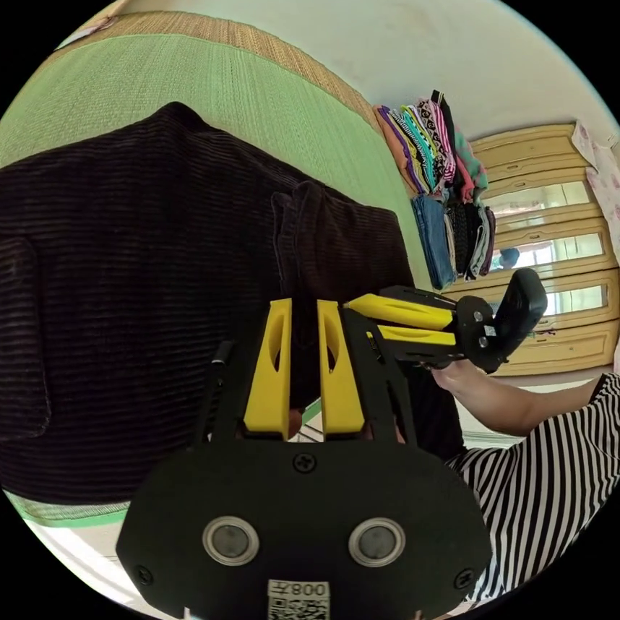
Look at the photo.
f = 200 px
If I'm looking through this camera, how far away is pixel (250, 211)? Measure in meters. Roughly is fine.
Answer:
From the viewpoint of this photo, pixel (250, 211) is 0.25 m away.
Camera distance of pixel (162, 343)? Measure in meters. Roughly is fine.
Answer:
Pixel (162, 343) sits 0.17 m from the camera.
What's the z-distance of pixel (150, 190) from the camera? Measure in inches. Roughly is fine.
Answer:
Pixel (150, 190) is at a depth of 6 in.
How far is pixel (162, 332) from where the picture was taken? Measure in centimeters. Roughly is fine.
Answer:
From the viewpoint of this photo, pixel (162, 332) is 17 cm away.
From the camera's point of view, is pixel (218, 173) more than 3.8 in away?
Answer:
Yes.
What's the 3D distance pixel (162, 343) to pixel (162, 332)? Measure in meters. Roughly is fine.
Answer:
The distance from pixel (162, 343) to pixel (162, 332) is 0.01 m.
